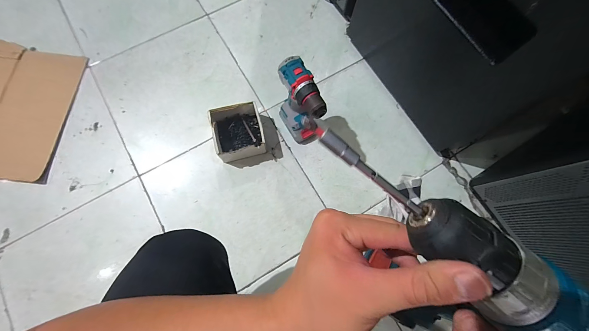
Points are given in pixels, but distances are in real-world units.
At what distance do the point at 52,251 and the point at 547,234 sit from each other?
47.10 inches

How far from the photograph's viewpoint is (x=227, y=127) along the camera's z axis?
69.5 cm

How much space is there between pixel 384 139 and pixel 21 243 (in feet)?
3.331

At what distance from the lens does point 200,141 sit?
27.82 inches

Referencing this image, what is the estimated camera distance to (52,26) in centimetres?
80.7

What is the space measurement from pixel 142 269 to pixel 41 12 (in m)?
1.053

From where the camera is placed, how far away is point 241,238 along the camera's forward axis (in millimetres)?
651

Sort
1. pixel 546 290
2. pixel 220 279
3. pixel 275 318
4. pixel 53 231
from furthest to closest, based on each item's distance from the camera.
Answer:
pixel 53 231 → pixel 220 279 → pixel 275 318 → pixel 546 290

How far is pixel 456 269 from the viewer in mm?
128

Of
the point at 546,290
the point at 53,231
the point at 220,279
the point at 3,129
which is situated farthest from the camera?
the point at 3,129

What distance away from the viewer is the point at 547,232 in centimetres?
55.6

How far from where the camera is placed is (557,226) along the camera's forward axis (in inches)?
20.89

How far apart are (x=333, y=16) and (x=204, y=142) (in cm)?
59.2

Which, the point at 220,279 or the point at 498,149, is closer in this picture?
the point at 220,279

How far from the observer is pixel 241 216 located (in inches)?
26.21

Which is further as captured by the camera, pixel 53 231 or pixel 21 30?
pixel 21 30

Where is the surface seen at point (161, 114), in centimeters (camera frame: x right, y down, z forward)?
(-39.1, -14.9, 72.9)

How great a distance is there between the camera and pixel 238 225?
658 mm

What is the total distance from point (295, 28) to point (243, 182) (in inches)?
21.02

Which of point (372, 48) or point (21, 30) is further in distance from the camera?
point (21, 30)

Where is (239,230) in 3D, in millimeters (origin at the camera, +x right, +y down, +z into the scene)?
(-145, 173, 655)

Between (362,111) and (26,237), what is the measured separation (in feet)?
3.197

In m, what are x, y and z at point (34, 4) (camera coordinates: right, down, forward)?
(-0.878, -0.542, 0.838)
